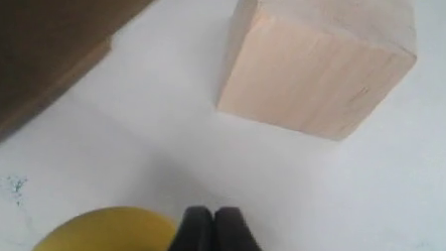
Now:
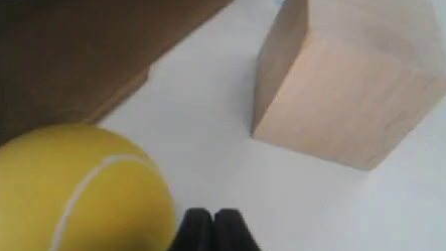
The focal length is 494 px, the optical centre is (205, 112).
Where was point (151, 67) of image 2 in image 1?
[114, 36]
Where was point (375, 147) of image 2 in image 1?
[341, 119]
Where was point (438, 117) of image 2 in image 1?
[426, 78]
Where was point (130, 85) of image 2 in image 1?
[90, 58]
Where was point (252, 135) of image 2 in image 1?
[216, 107]
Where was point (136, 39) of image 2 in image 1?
[100, 7]
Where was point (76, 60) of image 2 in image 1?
[34, 34]
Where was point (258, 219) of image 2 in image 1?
[213, 196]
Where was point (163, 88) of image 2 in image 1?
[127, 59]
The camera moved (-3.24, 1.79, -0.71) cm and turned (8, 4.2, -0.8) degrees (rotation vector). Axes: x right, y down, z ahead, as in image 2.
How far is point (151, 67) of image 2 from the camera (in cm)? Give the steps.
Same point in image 1: (114, 36)
Lens distortion: small
Corrected for the turn = (114, 36) rotated by (-8, -4.2, 0.8) degrees = (78, 103)
Disparity in x = 78 − 151 = -73 px
Pixels from centre = 78 − 205 = -127 px
Depth = (focal length × move right − pixels from centre × move ahead) / disparity = (494 × (-3.24) − (-127) × (-0.71)) / (-73) = (-1600.56 − 90.17) / (-73) = -1690.73 / (-73) = 23.2 cm
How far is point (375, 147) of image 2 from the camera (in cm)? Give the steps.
Same point in image 1: (341, 119)
Lens distortion: small
Corrected for the turn = (341, 119) rotated by (-8, -4.2, 0.8) degrees = (303, 190)
Disparity in x = 303 − 375 = -72 px
Pixels from centre = 303 − 205 = 98 px
Depth = (focal length × move right − pixels from centre × move ahead) / disparity = (494 × (-3.24) − 98 × (-0.71)) / (-72) = (-1600.56 − (-69.58)) / (-72) = -1530.98 / (-72) = 21.3 cm
